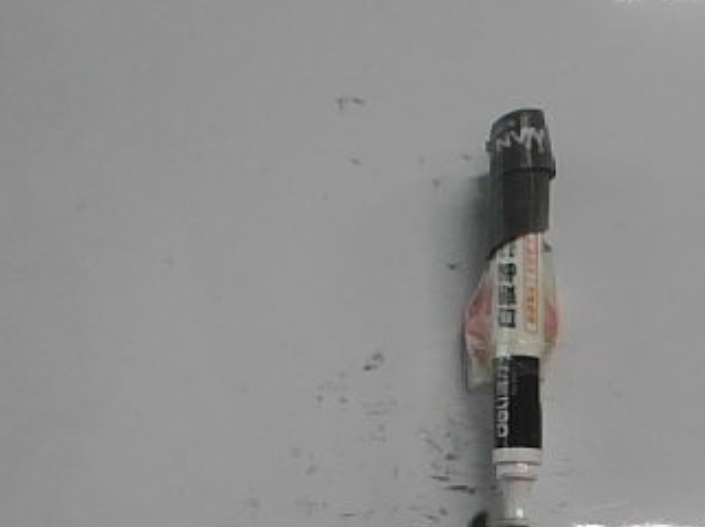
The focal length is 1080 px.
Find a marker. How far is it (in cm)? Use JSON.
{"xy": [515, 301], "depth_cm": 32.7}
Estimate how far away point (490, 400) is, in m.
0.35
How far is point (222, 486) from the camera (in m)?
0.34
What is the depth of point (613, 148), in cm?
36.3
